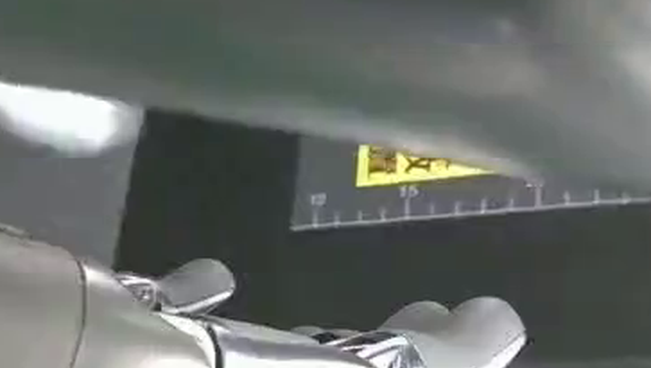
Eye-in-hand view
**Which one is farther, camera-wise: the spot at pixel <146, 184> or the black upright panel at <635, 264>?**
The spot at pixel <146, 184>.

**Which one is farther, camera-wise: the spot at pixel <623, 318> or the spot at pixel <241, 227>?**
The spot at pixel <241, 227>.

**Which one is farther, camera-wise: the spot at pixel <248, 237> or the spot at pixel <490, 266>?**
The spot at pixel <248, 237>.

